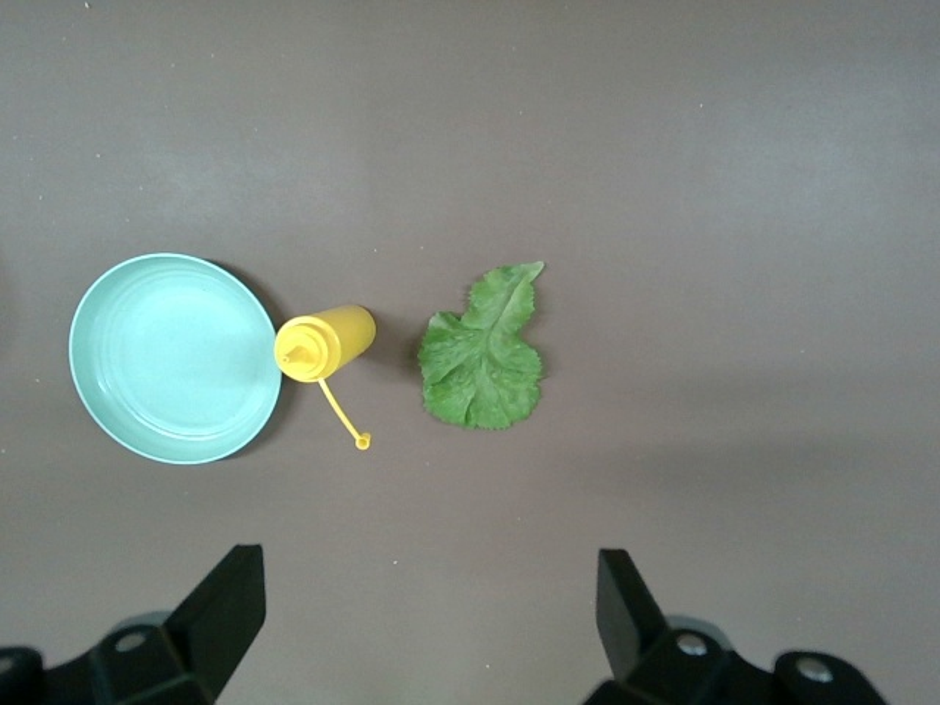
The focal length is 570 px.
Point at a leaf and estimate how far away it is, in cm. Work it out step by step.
Position in the image: (481, 373)
Opposite edges: (479, 426), (481, 279)
Apparent size = √((481 − 479)² + (426 − 279)²) = 147 px
Real size ≈ 14.0 cm
Distance from the camera = focal length × real size ÷ apparent size = 570 × 14.0 ÷ 147 = 54.3 cm
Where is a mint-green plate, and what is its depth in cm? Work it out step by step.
Position in the image: (171, 341)
Opposite edges: (174, 254), (174, 463)
Apparent size = 463 − 254 = 209 px
Real size ≈ 19.7 cm
Distance from the camera = focal length × real size ÷ apparent size = 570 × 19.7 ÷ 209 = 53.7 cm
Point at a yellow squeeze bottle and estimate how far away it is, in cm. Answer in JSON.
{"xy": [317, 344], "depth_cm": 38.7}
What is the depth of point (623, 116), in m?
0.499
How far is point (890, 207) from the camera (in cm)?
50.6
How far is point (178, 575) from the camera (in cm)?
58.9
